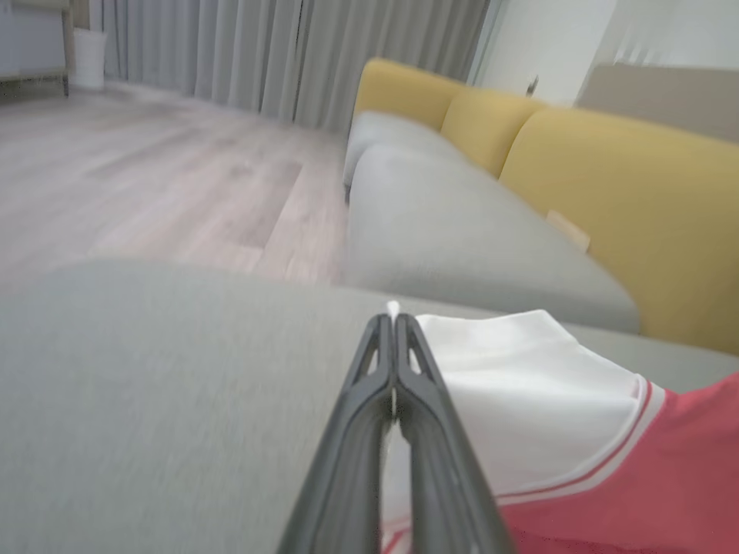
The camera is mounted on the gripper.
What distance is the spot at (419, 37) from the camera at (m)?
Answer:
3.320 m
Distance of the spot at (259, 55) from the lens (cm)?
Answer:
332.1 cm
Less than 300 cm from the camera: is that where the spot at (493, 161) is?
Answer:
Yes
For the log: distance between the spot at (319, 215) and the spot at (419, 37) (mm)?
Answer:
2559 mm
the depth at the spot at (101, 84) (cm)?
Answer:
278.6 cm
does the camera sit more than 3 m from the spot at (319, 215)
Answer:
No
